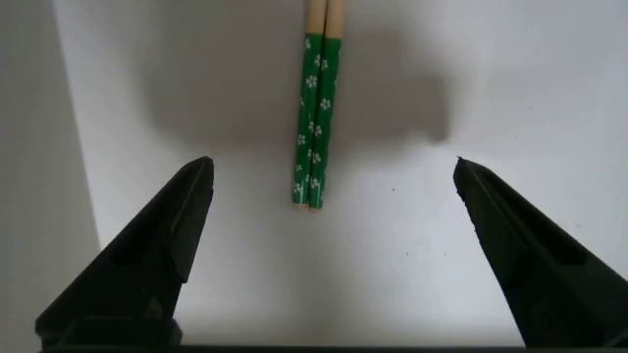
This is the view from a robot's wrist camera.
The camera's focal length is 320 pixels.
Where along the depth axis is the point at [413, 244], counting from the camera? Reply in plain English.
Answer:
About 17.6 centimetres.
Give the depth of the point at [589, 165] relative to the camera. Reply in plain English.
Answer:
16.1 centimetres, roughly.
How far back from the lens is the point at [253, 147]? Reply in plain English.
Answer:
The depth is 15.4 centimetres.
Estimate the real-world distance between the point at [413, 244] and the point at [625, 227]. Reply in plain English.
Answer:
My estimate is 11.8 centimetres.
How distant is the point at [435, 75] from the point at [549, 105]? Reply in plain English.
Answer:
The distance is about 5.7 centimetres.
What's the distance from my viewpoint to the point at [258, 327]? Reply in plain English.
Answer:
Approximately 19.8 centimetres.
